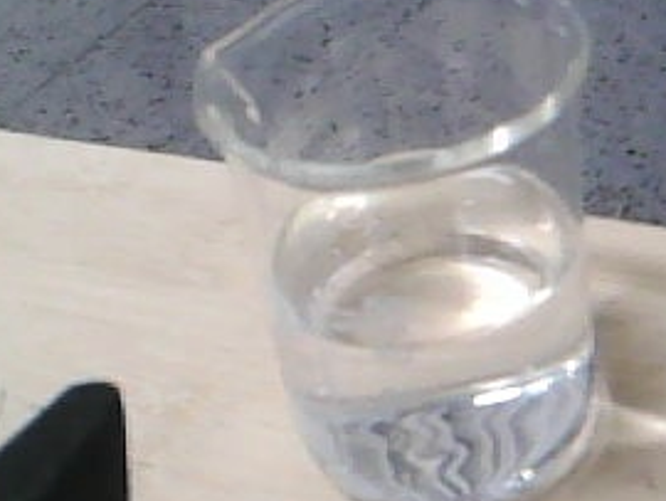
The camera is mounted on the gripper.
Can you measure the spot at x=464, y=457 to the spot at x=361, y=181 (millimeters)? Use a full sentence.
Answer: Measured point to point, the spot at x=464, y=457 and the spot at x=361, y=181 are 48 mm apart.
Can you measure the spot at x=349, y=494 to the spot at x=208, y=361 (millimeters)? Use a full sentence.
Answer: Measured point to point, the spot at x=349, y=494 and the spot at x=208, y=361 are 40 mm apart.
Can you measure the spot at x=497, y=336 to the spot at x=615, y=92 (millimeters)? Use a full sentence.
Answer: Measured point to point, the spot at x=497, y=336 and the spot at x=615, y=92 are 144 mm apart.
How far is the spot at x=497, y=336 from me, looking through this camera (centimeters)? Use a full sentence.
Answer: The spot at x=497, y=336 appears at a camera distance of 14.6 cm.
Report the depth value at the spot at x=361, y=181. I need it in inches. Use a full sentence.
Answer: The estimated depth of the spot at x=361, y=181 from the camera is 5.1 in.
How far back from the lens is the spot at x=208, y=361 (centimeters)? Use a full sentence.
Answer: The estimated depth of the spot at x=208, y=361 from the camera is 19.8 cm.
